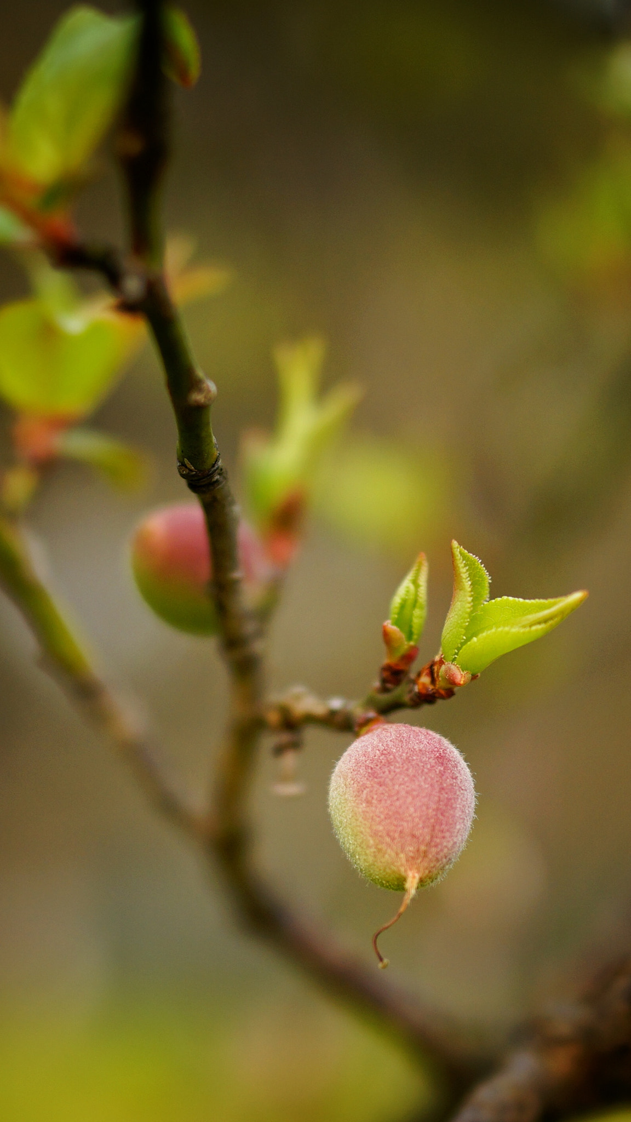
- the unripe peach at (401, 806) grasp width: 1.4 centimeters
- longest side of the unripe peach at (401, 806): 2.4 centimeters
